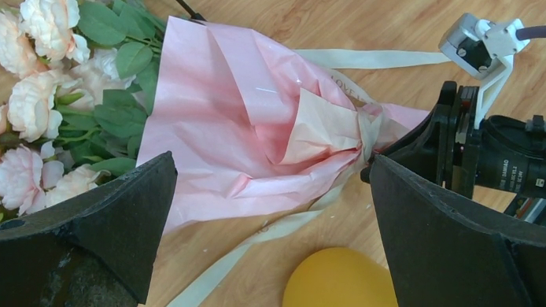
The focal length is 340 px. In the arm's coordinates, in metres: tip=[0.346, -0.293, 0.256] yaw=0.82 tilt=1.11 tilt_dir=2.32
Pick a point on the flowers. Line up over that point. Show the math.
Flowers: at (46, 86)
Spot straight below the gripper: (246, 178)
Offset right in the image ≈ -0.185 m
Offset up in the image ≈ 0.081 m
Image right, in the arm's axes = (cos(yaw), sin(yaw)) = (cos(0.82), sin(0.82)) = (0.682, 0.731)
Image up, in the arm's axes = (-sin(yaw), cos(yaw)) = (-0.731, 0.682)
Move = offset right * image right + offset up * image up = -0.185 * (0.682, 0.731) + 0.081 * (-0.731, 0.682) = (-0.185, -0.080) m
Target = tip + move = (0.346, -0.293) + (-0.185, -0.080) = (0.161, -0.373) m
Length of the move = sqrt((-0.185)^2 + (-0.080)^2) = 0.202 m
Lined up already (within 0.02 m)? 0.202 >= 0.02, so no
